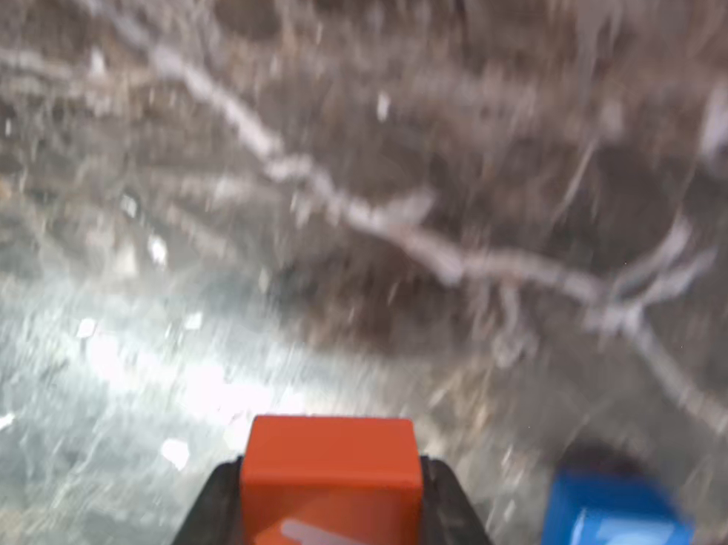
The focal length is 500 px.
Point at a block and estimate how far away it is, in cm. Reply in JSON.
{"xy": [331, 476], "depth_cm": 8.0}
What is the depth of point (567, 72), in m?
0.122
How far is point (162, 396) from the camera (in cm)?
13.8
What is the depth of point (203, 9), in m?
0.122
